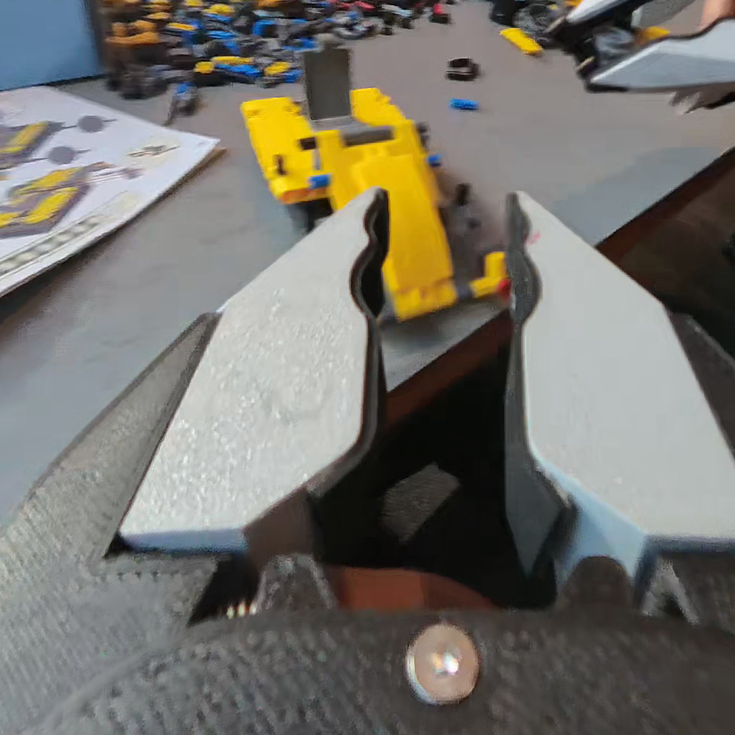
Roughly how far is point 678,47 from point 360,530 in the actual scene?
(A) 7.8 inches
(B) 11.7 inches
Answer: (A) 7.8 inches
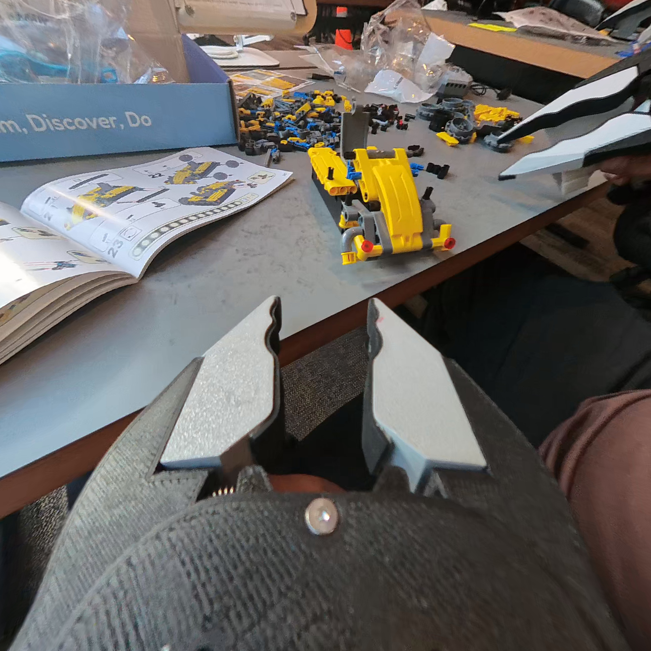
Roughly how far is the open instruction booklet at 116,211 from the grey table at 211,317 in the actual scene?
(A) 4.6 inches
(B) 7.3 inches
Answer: (A) 4.6 inches
